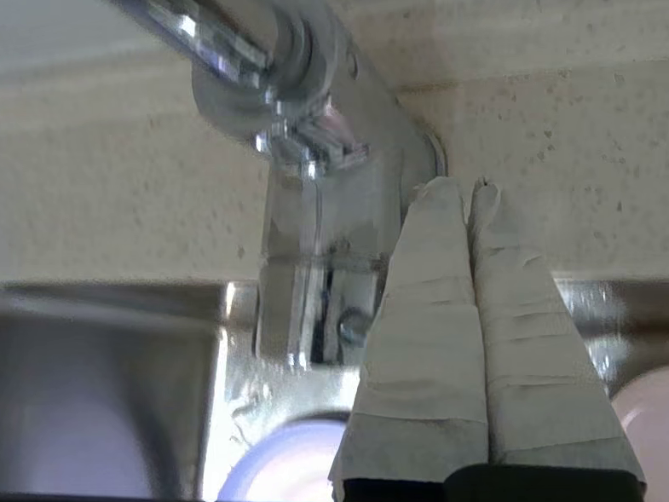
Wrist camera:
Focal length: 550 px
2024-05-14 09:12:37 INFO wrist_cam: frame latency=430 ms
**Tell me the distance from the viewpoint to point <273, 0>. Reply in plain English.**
Point <273, 0> is at a depth of 145 mm.

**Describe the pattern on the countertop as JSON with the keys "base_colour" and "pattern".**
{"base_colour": "beige", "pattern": "speckled"}

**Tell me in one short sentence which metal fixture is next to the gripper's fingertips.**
A chrome faucet is next to the gripper's fingertips.

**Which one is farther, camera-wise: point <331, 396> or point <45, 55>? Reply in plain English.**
When point <331, 396> and point <45, 55> are compared by camera distance, the farther is point <331, 396>.

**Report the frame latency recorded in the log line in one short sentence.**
The recorded frame latency is 430 ms.

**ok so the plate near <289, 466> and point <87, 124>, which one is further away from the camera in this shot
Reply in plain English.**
Out of the plate near <289, 466> and point <87, 124>, the one further from the camera is the plate near <289, 466>.

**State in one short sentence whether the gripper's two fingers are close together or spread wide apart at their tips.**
The fingertips are close together.

